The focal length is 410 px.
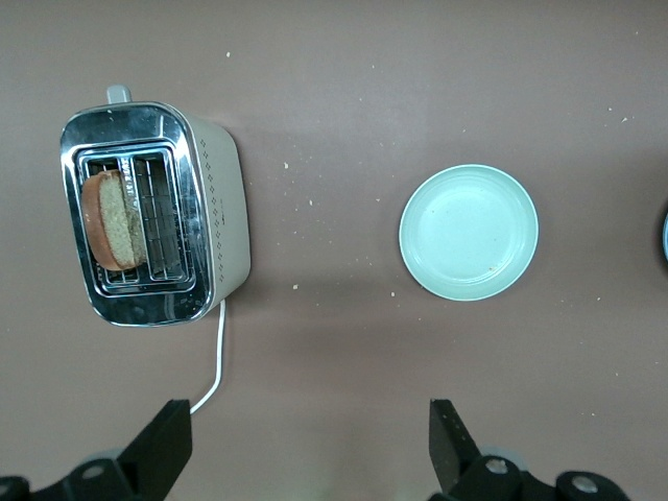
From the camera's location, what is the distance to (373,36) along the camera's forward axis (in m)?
0.563

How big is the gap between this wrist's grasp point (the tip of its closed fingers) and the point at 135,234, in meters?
0.364

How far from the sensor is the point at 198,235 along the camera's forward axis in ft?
1.447

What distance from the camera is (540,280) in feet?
1.998

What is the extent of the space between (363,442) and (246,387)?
215mm

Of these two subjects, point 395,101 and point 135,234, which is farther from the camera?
point 395,101

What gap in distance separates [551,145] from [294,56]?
38.8 centimetres

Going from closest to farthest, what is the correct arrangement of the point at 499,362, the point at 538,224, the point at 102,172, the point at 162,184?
1. the point at 102,172
2. the point at 162,184
3. the point at 538,224
4. the point at 499,362

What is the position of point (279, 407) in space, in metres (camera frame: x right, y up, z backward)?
(-0.097, -0.253, -0.670)

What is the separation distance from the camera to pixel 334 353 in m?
0.648

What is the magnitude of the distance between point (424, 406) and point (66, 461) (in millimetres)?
638

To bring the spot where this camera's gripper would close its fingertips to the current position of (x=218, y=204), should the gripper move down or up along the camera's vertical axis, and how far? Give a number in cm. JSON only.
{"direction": "up", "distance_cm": 12.3}

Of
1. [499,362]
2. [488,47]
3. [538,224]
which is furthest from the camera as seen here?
[499,362]

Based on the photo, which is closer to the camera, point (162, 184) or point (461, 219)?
point (162, 184)

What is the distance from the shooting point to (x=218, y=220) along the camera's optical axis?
0.481m

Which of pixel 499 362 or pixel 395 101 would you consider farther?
pixel 499 362

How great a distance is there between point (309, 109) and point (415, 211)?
214 mm

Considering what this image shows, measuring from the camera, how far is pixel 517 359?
0.632m

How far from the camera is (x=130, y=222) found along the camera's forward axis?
0.442 m

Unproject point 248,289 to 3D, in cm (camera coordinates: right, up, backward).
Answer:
(-13.9, -5.5, -63.7)

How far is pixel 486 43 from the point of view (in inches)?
21.90

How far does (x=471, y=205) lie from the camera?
23.24 inches

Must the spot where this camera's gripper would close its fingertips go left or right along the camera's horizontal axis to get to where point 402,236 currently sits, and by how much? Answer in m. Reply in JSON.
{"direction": "right", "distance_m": 0.105}

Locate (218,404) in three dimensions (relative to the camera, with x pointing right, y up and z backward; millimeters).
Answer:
(-199, -251, -675)

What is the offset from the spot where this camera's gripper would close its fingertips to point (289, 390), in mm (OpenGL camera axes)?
(-68, -161, -499)

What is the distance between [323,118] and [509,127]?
0.878 ft

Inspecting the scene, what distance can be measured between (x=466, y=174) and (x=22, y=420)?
84.9 centimetres
